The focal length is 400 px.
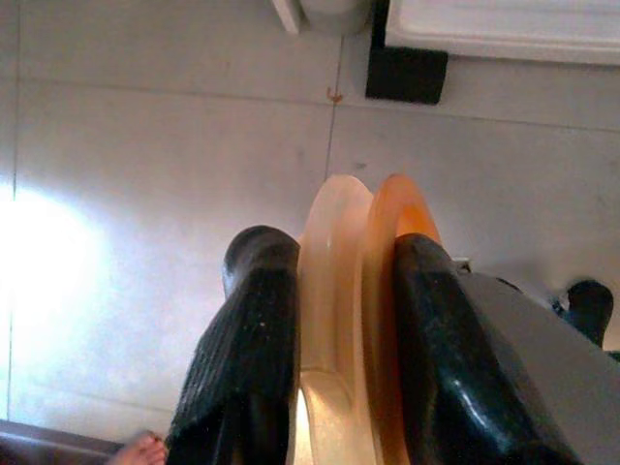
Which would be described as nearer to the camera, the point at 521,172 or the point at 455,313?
the point at 455,313

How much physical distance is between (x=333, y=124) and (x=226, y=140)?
19.1 cm

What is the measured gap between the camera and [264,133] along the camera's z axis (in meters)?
0.683

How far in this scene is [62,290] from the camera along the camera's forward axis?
0.786 metres

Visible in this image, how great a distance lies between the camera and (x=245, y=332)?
6.0 cm

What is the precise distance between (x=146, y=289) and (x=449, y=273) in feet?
2.496

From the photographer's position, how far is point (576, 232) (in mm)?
617

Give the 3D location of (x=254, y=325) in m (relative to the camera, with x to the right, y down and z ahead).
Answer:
(-0.009, 0.015, 0.061)

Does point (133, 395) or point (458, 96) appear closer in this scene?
point (458, 96)

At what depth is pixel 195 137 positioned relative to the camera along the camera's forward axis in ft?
2.305

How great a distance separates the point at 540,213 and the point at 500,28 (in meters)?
0.284

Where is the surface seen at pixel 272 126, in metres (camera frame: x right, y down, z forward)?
(-0.069, -0.183, 0.680)

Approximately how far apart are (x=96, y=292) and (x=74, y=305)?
0.203 feet

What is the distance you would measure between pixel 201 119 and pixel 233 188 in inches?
5.31

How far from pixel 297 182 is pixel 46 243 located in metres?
0.524

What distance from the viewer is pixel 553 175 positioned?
617 millimetres

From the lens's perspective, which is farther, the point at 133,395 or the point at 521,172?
the point at 133,395

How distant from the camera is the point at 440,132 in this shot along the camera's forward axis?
2.077 feet

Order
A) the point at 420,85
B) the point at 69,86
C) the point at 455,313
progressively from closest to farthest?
the point at 455,313, the point at 420,85, the point at 69,86

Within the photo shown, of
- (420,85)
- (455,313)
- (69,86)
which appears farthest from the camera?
(69,86)

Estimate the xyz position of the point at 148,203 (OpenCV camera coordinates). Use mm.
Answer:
(-304, -53, 730)

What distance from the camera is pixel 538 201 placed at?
0.623 meters

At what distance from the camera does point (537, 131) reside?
0.613m
